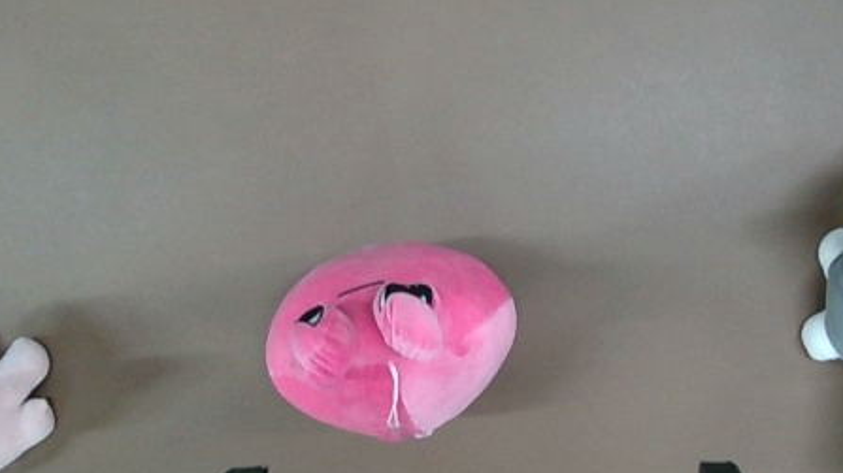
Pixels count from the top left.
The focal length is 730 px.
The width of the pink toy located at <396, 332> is 6.4 inches.
